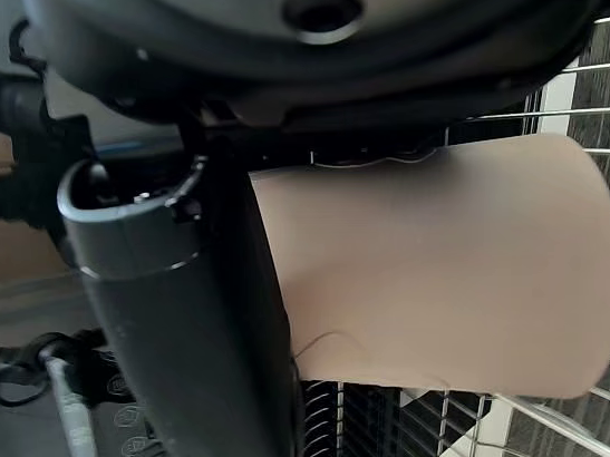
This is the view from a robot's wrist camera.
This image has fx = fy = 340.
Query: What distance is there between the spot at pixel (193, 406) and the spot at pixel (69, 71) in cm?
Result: 6.0
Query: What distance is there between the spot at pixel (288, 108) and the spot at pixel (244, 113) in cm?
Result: 0.8
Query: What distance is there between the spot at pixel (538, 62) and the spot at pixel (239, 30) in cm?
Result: 4.7
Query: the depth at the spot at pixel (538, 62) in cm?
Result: 5.5
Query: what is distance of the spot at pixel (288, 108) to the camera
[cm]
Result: 6.1
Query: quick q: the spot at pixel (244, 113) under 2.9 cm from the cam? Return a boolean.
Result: false
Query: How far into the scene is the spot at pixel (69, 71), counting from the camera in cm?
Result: 4.7
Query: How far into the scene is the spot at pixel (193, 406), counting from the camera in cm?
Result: 6.4
